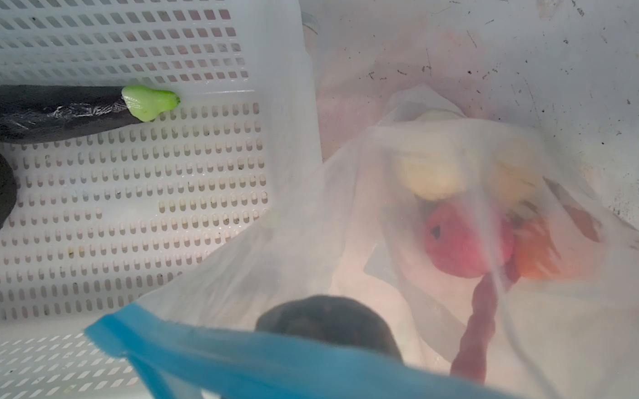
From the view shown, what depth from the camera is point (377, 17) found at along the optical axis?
32.1 cm

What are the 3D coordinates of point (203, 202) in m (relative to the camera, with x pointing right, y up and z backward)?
(-0.112, -0.005, -0.309)

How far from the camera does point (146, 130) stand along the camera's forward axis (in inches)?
12.20

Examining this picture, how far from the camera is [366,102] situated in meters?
0.31

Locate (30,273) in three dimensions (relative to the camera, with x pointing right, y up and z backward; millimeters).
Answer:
(-269, -66, -300)

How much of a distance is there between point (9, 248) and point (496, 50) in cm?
50.1

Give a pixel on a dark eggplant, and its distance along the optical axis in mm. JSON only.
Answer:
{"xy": [45, 110], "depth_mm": 274}

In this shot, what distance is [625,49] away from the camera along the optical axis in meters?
0.32

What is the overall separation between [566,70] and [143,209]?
44.4 cm

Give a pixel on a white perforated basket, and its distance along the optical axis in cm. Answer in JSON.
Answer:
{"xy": [276, 7], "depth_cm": 21.5}

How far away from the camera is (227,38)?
26.1 cm

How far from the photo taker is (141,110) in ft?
0.95

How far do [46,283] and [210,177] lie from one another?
0.18m

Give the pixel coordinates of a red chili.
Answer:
(478,322)

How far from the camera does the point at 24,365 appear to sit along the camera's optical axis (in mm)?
251

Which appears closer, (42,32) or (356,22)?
(42,32)

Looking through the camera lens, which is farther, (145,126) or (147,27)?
(145,126)

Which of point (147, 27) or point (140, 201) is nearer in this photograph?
point (147, 27)

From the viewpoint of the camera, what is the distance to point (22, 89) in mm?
279

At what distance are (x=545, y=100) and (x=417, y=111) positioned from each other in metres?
0.14
